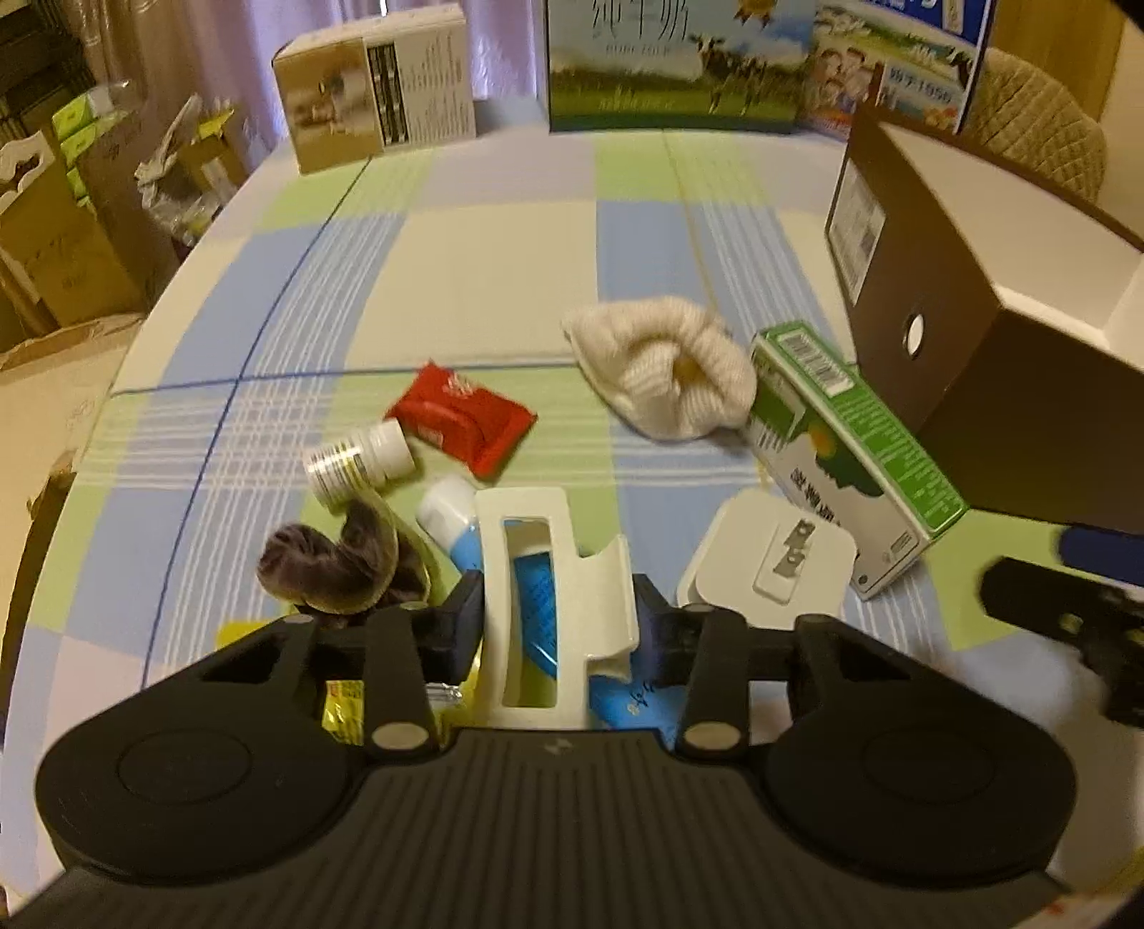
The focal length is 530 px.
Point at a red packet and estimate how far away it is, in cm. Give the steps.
Position in the image: (474, 424)
Edge pixels: (441, 449), (480, 386)
Size in the image = sqrt((480 - 441)**2 + (449 - 386)**2) = 74 px
Physical size ~ 3.5 cm
Depth = focal length * physical size / size in the image = 530 * 3.5 / 74 = 25.1 cm
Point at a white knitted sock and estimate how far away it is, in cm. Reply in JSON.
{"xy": [665, 362], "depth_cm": 22.0}
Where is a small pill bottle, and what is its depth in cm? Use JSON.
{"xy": [371, 456], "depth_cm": 22.4}
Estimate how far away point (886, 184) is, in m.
0.232
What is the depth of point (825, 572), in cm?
18.0
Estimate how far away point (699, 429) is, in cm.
24.9
